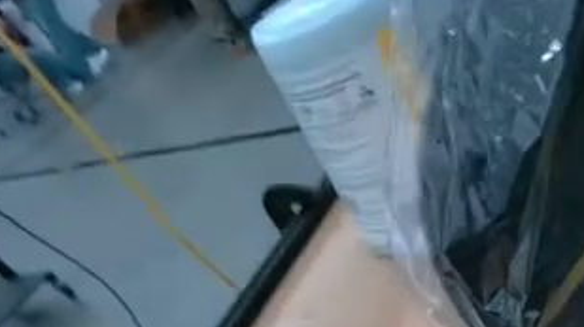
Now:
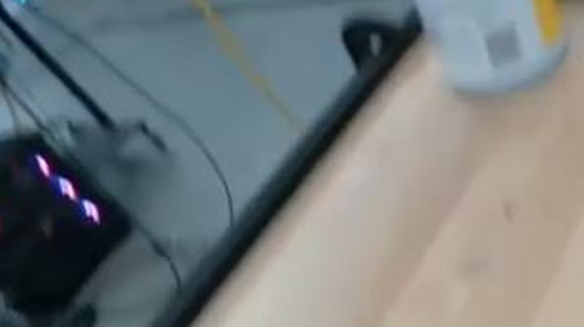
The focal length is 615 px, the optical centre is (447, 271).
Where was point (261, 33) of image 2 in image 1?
[174, 177]
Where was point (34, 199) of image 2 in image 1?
out of view
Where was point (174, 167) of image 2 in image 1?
[86, 317]
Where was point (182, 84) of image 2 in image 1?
[91, 231]
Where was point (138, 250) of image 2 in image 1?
out of view
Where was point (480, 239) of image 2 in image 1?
out of view
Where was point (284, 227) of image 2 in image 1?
out of view
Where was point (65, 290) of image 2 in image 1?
out of view
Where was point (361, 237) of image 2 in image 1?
out of view
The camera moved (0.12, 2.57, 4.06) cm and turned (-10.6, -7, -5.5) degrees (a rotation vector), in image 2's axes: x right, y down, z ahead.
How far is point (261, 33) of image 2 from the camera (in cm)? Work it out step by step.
In image 1: (174, 177)
Lens distortion: small
Without the rotation = (174, 177) rotated by (10.6, 7, 5.5) degrees = (264, 40)
Parallax in y = 40 - 33 = 7 px, too small to triangulate
Estimated depth ≈ 310.3 cm
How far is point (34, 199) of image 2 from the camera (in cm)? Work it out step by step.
In image 1: out of view, so can't triangulate
Estimated depth ≈ 207.9 cm
